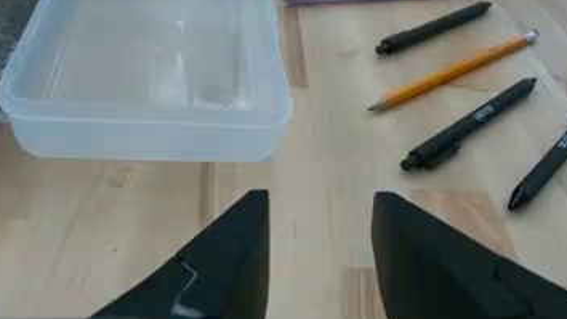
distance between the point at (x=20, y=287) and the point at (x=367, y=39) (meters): 0.285
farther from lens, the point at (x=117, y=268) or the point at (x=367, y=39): point at (x=367, y=39)
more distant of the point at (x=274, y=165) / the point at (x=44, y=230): point at (x=274, y=165)
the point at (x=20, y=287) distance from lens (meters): 0.212
